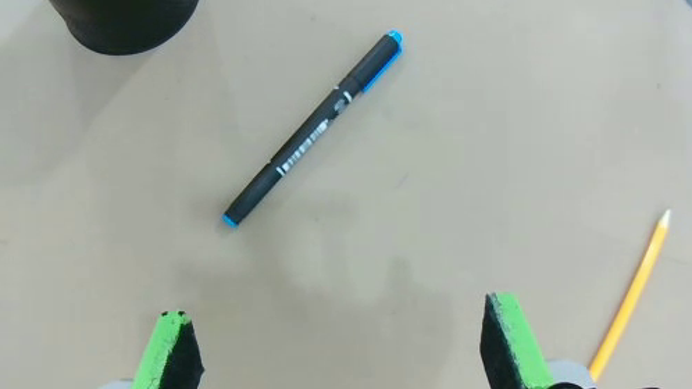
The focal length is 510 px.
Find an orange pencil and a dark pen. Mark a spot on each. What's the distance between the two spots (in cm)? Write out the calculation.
Orange pencil: pixel (630, 293), depth ≈ 26.7 cm
Dark pen: pixel (313, 131), depth ≈ 24.5 cm
Offset in the image plane ≈ 21.1 cm
Depth offset = 26.7 − 24.5 = 2.2 cm
Total distance = √(offset in the image plane² + depth offset²) = √(21.1² + 2.2²) = 21.2 cm
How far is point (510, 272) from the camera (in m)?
0.262
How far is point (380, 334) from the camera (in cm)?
24.9
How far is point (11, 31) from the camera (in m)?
0.235
